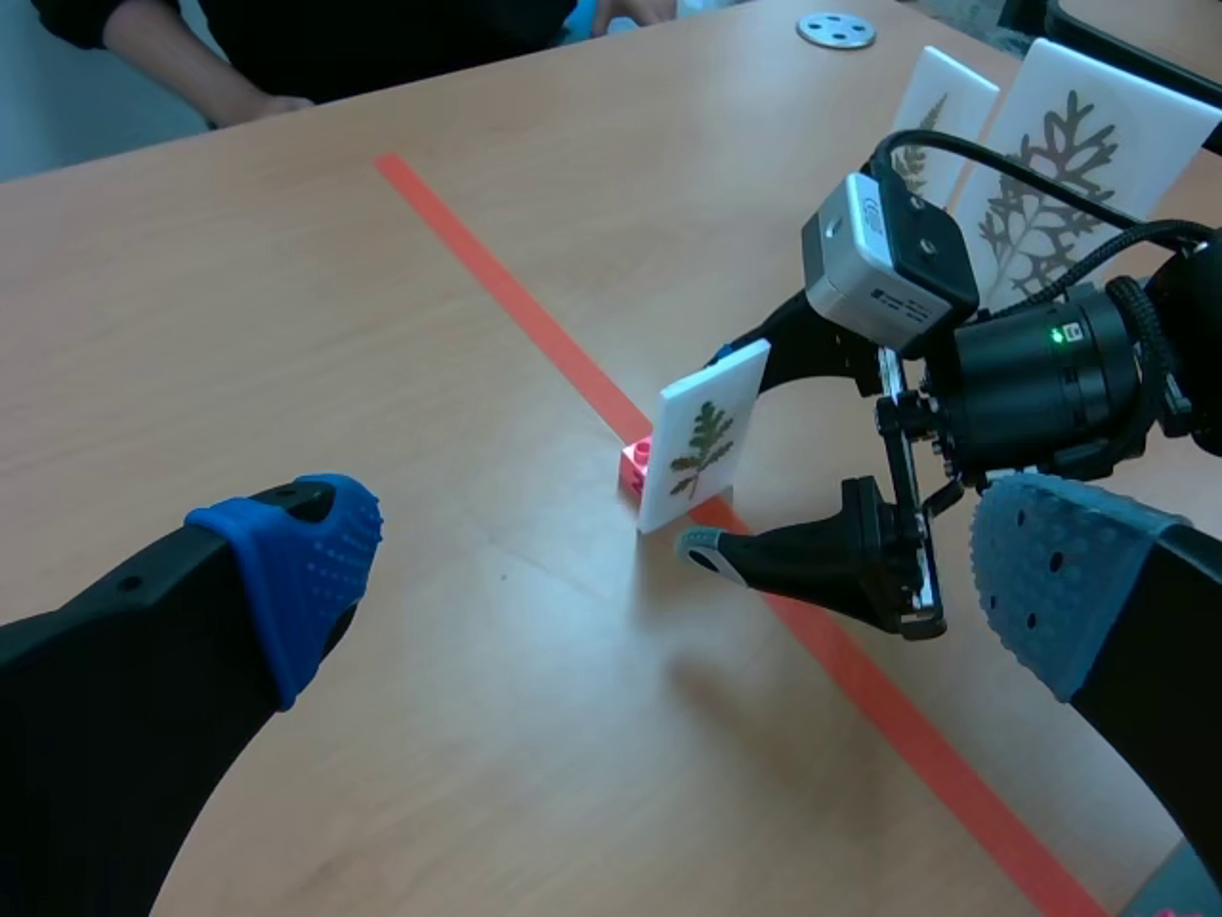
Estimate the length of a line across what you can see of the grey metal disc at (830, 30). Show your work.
True size ≈ 7.6 cm
Endpoints: (799, 30), (875, 30)
Apparent size = 875 - 799 = 76 px
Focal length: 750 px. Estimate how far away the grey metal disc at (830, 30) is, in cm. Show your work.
Distance = focal length × true size / apparent size = 750 × 7.6 / 76 = 75.0 cm
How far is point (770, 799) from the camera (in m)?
0.28
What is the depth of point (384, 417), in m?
0.39
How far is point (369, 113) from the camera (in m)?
0.58
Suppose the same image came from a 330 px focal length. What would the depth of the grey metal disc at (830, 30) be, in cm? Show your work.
Distance = focal length × true size / apparent size = 330 × 7.6 / 76 = 33.0 cm
